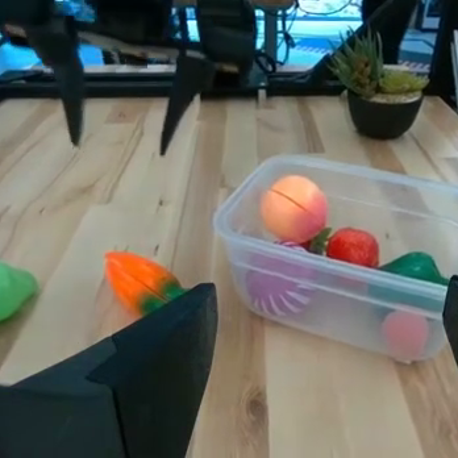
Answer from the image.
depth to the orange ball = 31.2 centimetres
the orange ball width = 5.2 centimetres
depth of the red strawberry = 32.6 centimetres
